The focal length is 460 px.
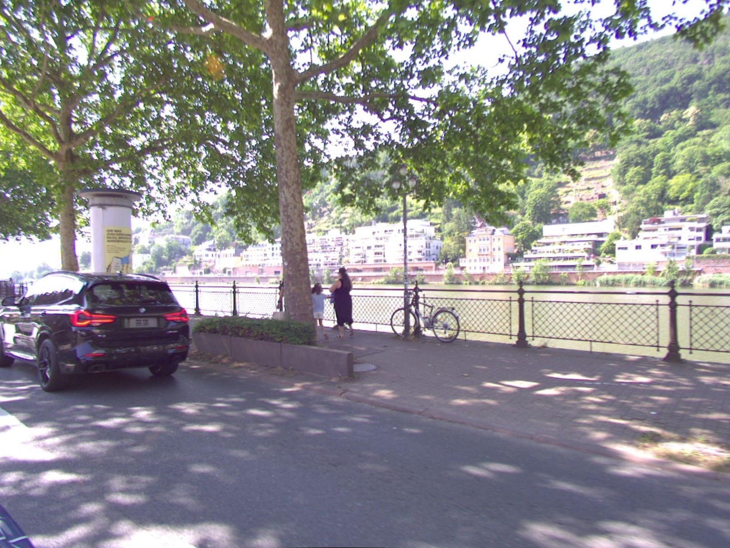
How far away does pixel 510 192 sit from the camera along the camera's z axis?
11.2m

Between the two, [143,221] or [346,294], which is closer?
[346,294]

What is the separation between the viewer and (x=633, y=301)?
8.06 metres

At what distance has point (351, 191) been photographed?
14605 mm

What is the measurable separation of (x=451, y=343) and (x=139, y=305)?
255 inches

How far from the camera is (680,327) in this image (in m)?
7.69

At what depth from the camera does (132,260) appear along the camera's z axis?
1463 centimetres

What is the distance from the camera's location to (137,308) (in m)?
5.50

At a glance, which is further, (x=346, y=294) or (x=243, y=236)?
(x=243, y=236)

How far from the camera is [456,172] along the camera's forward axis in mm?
13414

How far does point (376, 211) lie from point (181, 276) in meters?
8.38

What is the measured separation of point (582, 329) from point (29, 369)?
9935 mm

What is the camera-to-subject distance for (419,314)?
1058 cm

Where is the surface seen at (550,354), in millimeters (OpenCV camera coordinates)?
(3330, 1409, 8404)

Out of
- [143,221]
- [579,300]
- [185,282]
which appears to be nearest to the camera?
[185,282]

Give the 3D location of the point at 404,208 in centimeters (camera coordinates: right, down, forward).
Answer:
(90, -147, 1051)

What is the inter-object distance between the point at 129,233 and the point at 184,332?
10270 mm

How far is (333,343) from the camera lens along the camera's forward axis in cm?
1010

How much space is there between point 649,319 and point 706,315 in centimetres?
76

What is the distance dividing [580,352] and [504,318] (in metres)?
1.60

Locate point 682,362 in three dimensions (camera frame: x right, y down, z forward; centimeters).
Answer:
(499, 136, 744)

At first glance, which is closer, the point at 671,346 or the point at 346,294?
the point at 671,346

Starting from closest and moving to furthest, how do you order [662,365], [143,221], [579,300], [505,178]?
[662,365] < [579,300] < [505,178] < [143,221]
